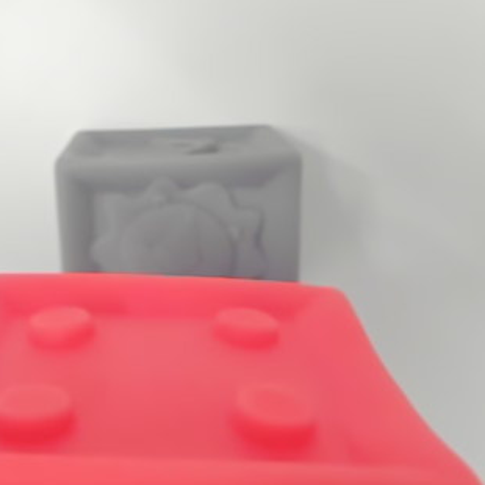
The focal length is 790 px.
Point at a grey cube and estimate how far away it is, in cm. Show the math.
Location: (186, 201)
Endpoints: (58, 202), (299, 202)
Apparent span = 299 - 58 = 241 px
True span ~ 5.4 cm
Depth = focal length * true span / apparent span = 790 * 5.4 / 241 = 17.7 cm
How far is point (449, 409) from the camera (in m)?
0.246
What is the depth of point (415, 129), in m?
0.221
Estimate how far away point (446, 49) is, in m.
0.215
